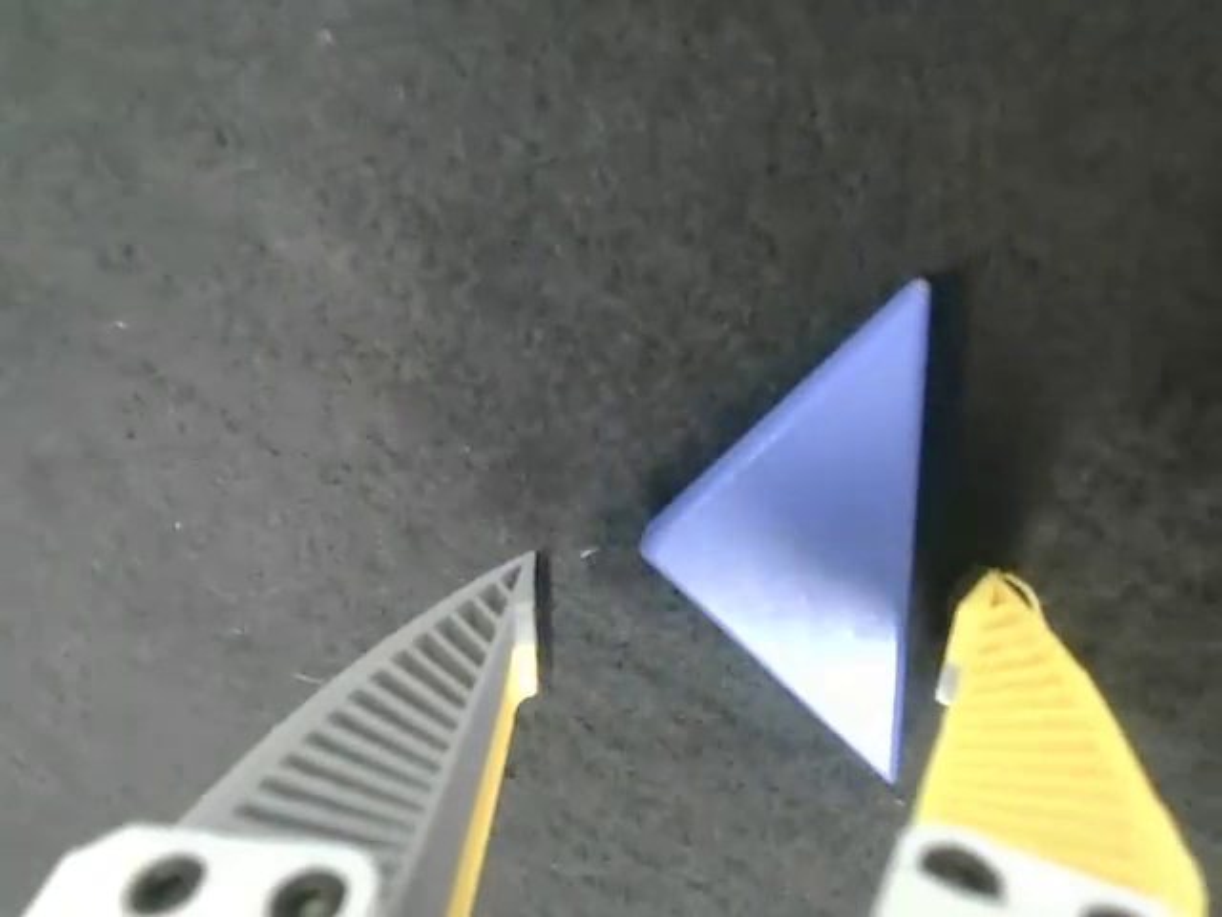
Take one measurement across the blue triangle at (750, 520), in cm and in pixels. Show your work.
True size ≈ 3.3 cm
Edges: (659, 514), (913, 531)
Size in pixels = sqrt((913 - 659)^2 + (531 - 514)^2) = 255 px
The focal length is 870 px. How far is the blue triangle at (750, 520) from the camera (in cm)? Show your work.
Distance = focal length * true size / size in pixels = 870 * 3.3 / 255 = 11.3 cm
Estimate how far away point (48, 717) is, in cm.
18.2
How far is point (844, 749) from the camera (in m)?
0.132
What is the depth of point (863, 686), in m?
0.115
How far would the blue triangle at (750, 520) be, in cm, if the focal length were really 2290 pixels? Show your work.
Distance = focal length * true size / size in pixels = 2290 * 3.3 / 255 = 29.6 cm
